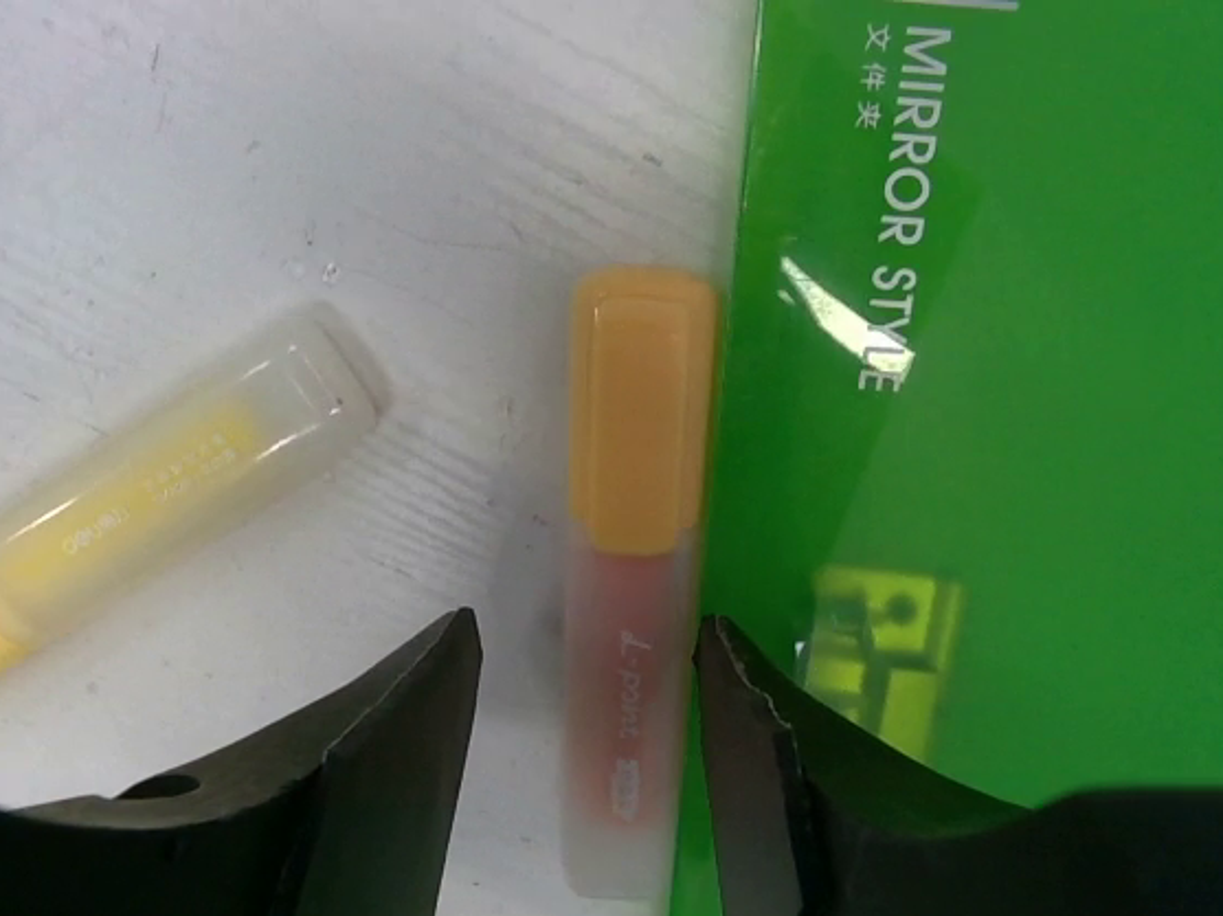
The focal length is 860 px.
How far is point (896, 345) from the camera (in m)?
0.140
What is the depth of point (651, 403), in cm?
13.6
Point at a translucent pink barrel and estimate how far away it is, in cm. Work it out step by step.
Pixel: (629, 616)
Opposite edges: (567, 713), (684, 718)
Apparent size = √((684 − 567)² + (718 − 713)²) = 117 px
Real size ≈ 2.1 cm
Depth = focal length × real size ÷ apparent size = 860 × 2.1 ÷ 117 = 15.4 cm
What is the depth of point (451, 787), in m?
0.132
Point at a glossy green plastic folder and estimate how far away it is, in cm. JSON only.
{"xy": [1015, 440], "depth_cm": 14.4}
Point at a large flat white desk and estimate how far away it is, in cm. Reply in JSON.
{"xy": [249, 198], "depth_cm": 14.3}
